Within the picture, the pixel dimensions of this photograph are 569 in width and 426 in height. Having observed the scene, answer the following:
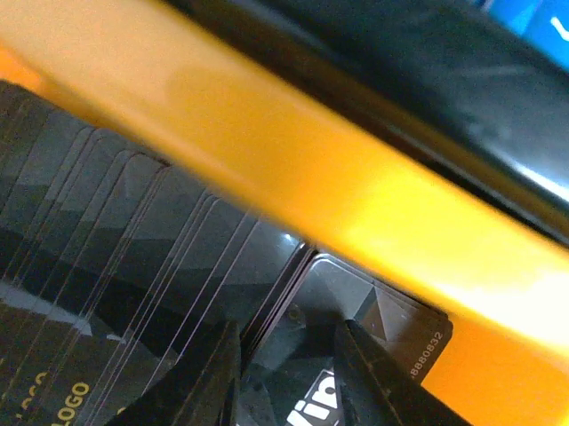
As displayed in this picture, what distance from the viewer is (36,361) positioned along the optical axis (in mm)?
95

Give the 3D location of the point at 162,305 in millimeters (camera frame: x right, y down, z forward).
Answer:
(-33, 25, 95)

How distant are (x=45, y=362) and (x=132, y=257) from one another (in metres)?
0.038

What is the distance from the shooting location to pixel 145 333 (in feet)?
0.314

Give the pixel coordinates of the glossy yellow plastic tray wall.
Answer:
(293, 169)

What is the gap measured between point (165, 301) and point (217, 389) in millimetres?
29

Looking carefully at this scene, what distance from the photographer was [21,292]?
9.3 centimetres

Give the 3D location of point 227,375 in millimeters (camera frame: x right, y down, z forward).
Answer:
(-14, 40, 86)

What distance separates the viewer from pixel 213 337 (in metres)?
0.080

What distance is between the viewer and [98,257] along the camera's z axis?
93 mm

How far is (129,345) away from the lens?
0.096m

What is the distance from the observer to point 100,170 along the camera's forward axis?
0.298ft

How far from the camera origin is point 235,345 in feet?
0.287

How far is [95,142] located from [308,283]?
0.222 feet
